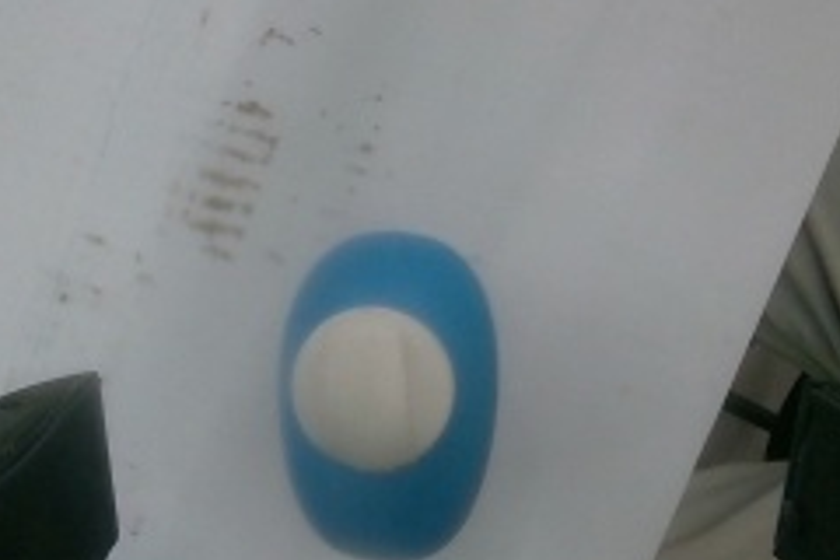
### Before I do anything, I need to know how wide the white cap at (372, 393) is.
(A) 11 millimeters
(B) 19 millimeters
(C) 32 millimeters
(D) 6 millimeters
(C)

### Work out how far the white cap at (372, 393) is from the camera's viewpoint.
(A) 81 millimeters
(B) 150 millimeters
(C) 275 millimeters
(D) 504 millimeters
(B)

